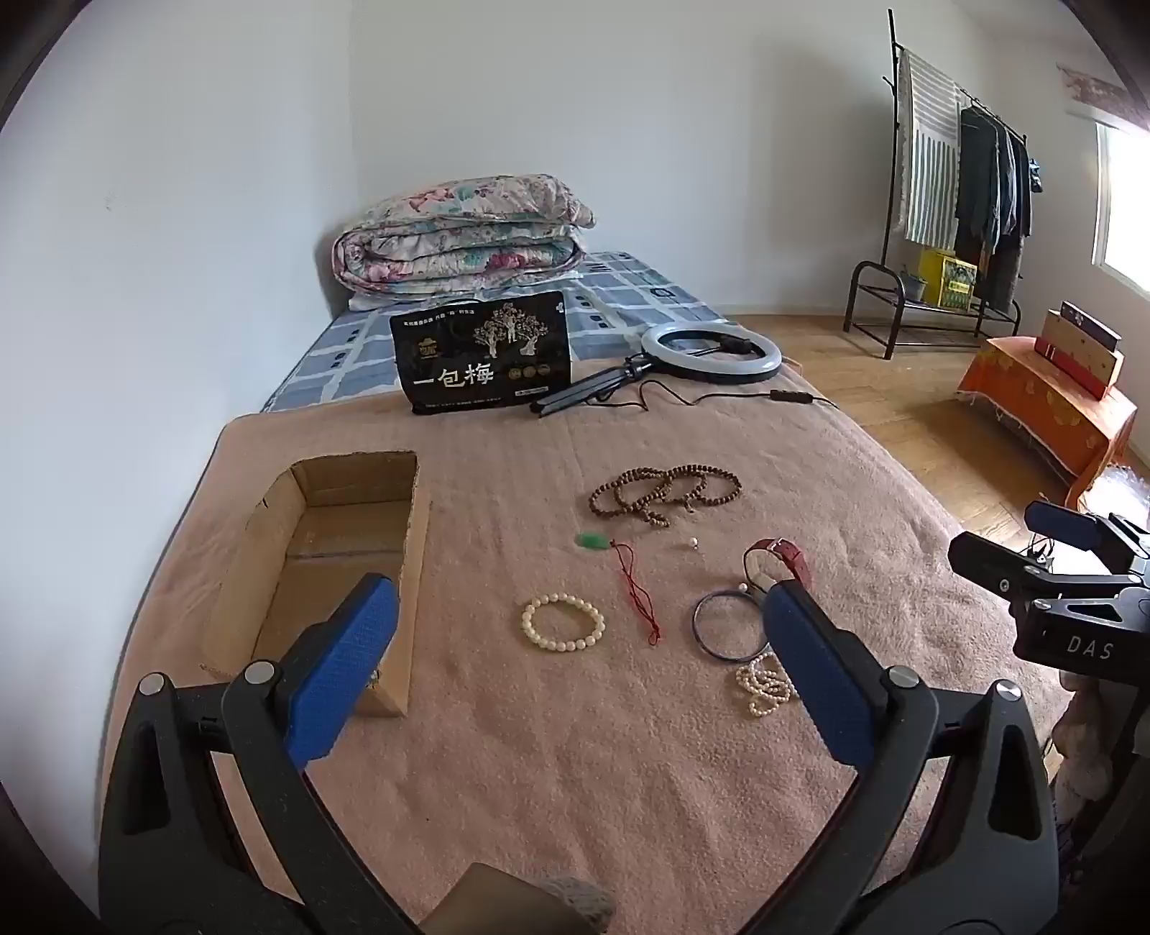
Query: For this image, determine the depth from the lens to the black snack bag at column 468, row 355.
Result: 57.1 cm
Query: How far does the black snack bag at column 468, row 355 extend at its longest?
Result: 23.5 cm
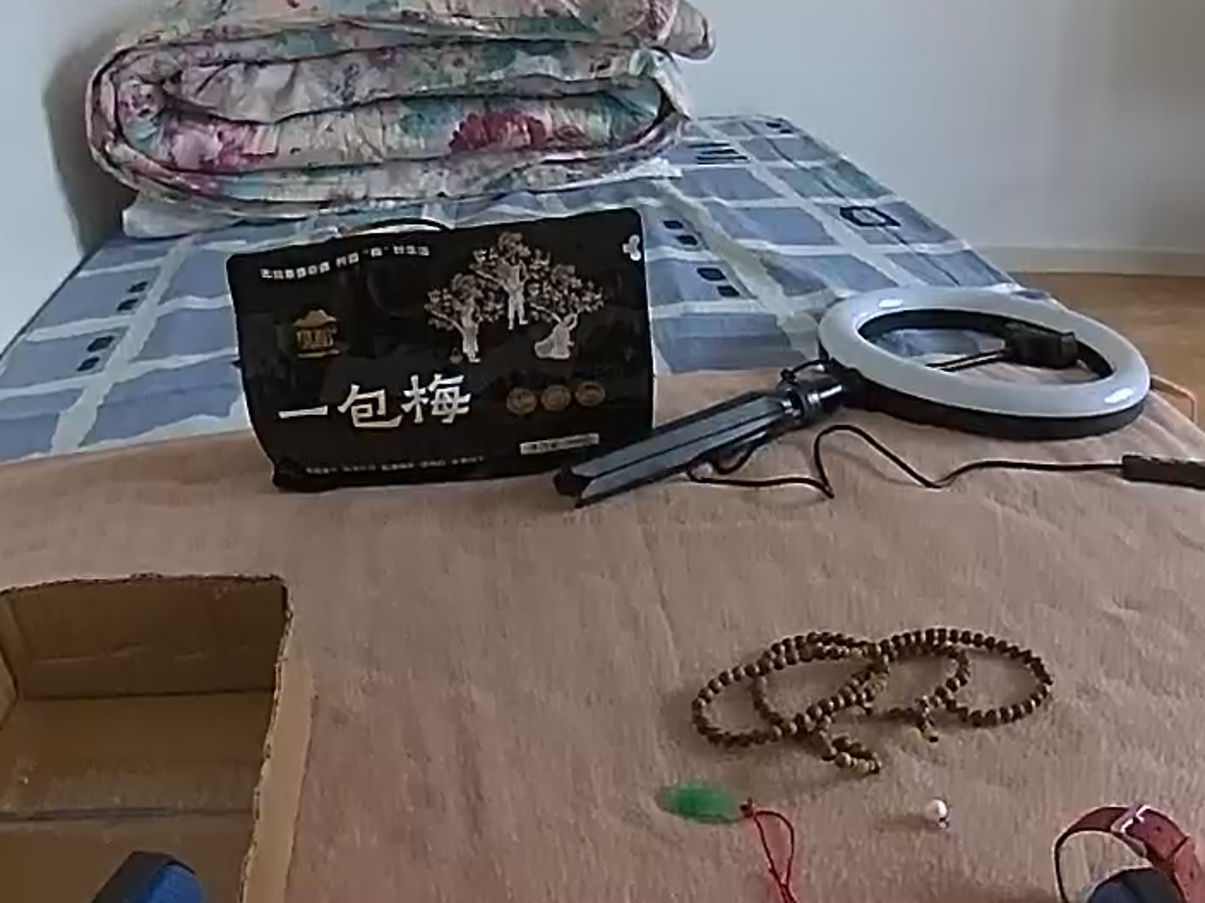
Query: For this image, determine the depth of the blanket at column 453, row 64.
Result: 111.7 cm
